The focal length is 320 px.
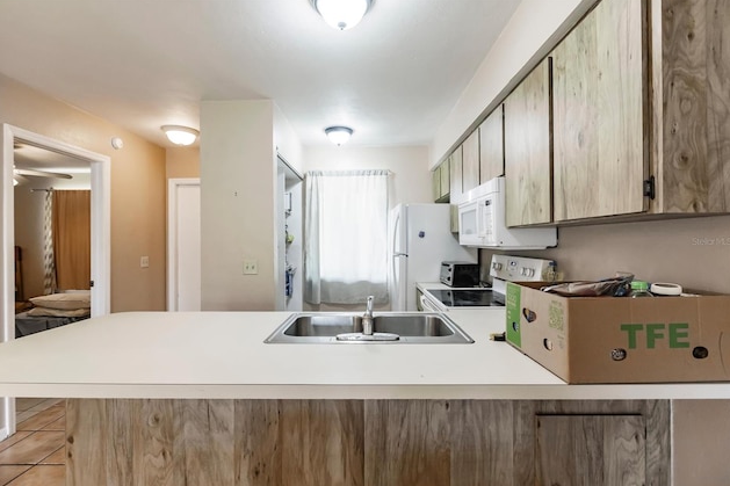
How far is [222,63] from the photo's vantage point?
2022 mm

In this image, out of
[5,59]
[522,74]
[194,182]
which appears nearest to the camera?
[522,74]

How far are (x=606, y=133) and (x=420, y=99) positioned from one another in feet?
5.80

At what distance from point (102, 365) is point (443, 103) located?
2.73m

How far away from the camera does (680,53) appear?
0.88 m

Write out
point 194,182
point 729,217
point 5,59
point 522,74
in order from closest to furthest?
point 729,217 < point 522,74 < point 5,59 < point 194,182

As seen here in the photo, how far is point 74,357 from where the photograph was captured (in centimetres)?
104

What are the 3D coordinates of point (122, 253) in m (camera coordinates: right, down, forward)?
(-2.45, 0.10, 3.23)

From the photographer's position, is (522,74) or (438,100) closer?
(522,74)

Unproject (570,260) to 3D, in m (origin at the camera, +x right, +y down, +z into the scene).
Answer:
(1.08, 0.09, 1.70)

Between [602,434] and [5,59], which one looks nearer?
[602,434]

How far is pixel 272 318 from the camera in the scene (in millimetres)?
1593

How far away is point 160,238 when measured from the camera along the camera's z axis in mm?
3837

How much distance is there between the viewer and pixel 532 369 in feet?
3.08

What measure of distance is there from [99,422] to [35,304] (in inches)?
172

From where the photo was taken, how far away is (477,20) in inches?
65.3

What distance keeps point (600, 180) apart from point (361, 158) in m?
3.12

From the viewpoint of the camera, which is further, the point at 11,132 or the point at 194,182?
the point at 194,182

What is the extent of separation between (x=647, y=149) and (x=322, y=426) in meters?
1.27

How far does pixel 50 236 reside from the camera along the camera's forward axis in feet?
15.4

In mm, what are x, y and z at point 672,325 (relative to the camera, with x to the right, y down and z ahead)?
(758, 202, 802)

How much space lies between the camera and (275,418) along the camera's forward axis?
102cm

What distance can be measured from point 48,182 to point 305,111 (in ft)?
15.0
